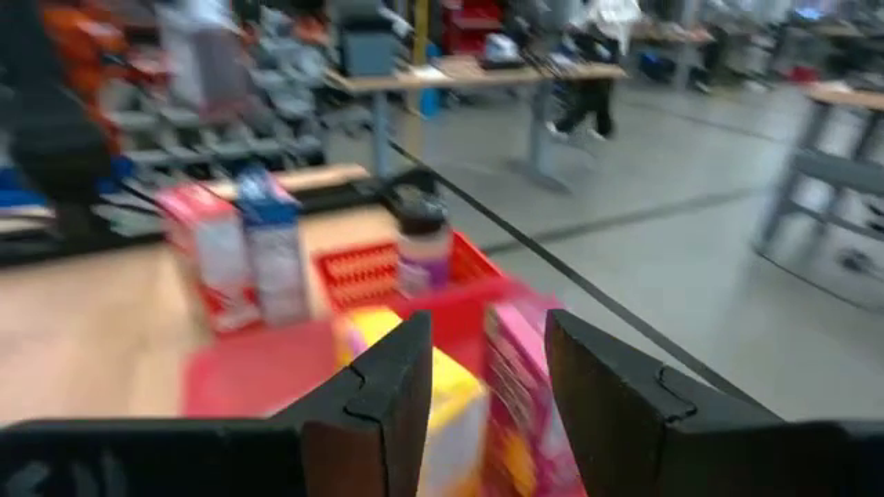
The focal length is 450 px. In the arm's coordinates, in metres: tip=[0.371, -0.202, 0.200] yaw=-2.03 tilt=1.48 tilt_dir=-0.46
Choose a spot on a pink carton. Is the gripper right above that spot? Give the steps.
Pink carton: pixel (529, 463)
Spot straight below the gripper: below the image
Offset right in the image: about 0.035 m
Offset up in the image: about 0.061 m
Image right, in the arm's axes = (cos(yaw), sin(yaw)) = (cos(-2.03), sin(-2.03)) = (-0.443, -0.896)
Image up, in the arm's axes = (-sin(yaw), cos(yaw)) = (0.896, -0.443)
Move = offset right * image right + offset up * image up = 0.035 * (-0.443, -0.896) + 0.061 * (0.896, -0.443) = (0.039, -0.058) m
Target = tip + move = (0.371, -0.202) + (0.039, -0.058) = (0.410, -0.260) m
Length of the move = sqrt(0.039^2 + (-0.058)^2) = 0.070 m
Lined up (within 0.02 m)? 0.070 >= 0.02, so no
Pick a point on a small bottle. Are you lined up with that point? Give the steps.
Small bottle: pixel (424, 228)
Spot straight below the gripper: below the image
Offset right in the image: about -0.026 m
Offset up in the image: about 0.256 m
Image right, in the arm's axes = (cos(yaw), sin(yaw)) = (cos(-2.03), sin(-2.03)) = (-0.443, -0.896)
Image up, in the arm's axes = (-sin(yaw), cos(yaw)) = (0.896, -0.443)
Move = offset right * image right + offset up * image up = -0.026 * (-0.443, -0.896) + 0.256 * (0.896, -0.443) = (0.241, -0.090) m
Target = tip + move = (0.371, -0.202) + (0.241, -0.090) = (0.612, -0.292) m
Length of the move = sqrt(0.241^2 + (-0.090)^2) = 0.257 m
Lined up (within 0.02 m)? 0.257 >= 0.02, so no
